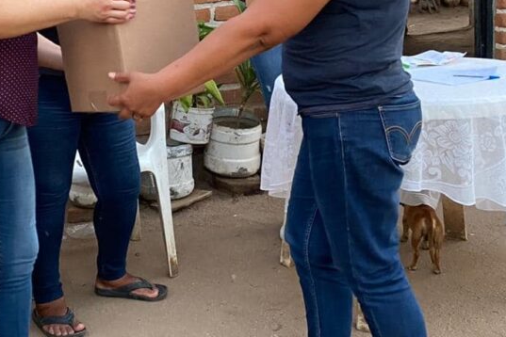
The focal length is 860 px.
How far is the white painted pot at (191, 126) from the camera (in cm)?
423.4
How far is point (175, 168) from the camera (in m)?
4.113
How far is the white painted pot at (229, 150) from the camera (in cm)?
425.0
